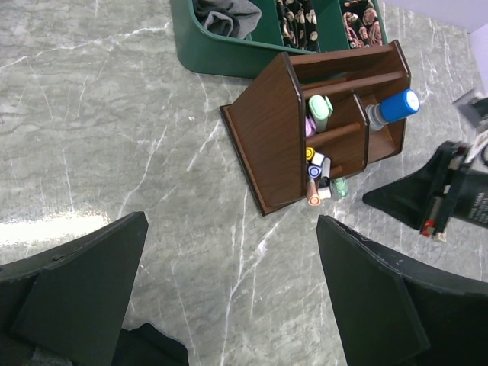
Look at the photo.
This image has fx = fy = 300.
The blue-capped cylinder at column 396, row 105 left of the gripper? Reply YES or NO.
NO
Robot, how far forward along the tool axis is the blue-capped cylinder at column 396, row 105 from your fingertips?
That'd be 19.2 cm.
